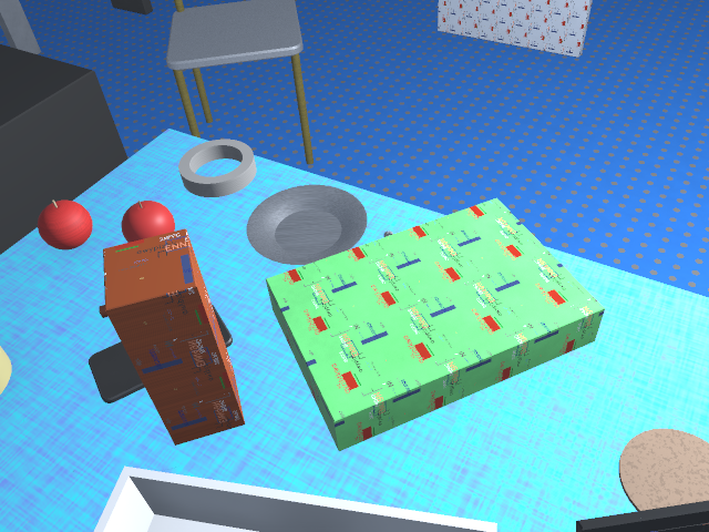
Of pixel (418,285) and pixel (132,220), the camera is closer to pixel (418,285).
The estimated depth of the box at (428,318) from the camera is 64.3 centimetres.
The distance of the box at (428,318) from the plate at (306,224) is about 25.7 centimetres.
